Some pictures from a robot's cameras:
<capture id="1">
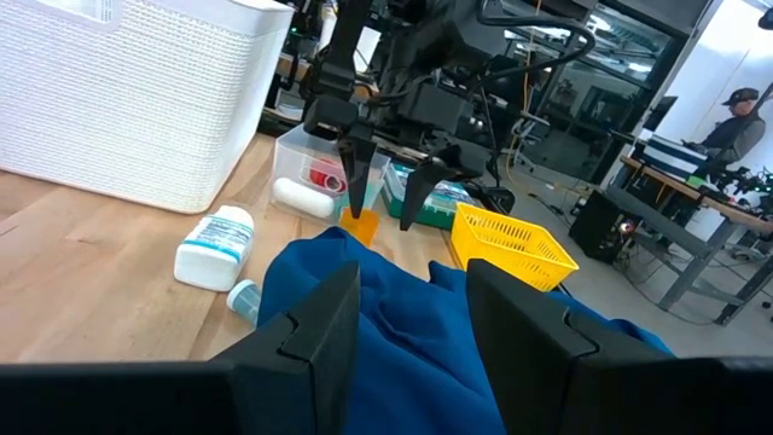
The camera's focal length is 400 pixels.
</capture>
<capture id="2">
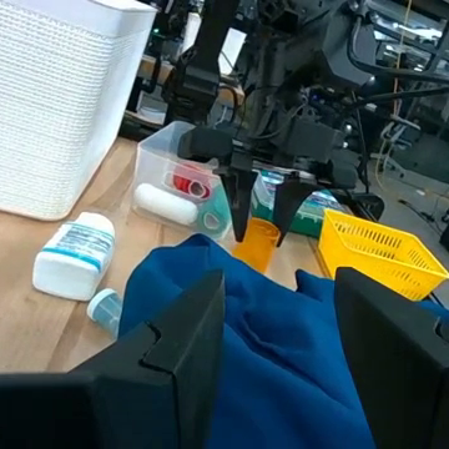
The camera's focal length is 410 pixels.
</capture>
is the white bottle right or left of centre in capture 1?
Left
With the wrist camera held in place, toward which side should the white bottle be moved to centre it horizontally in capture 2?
Right
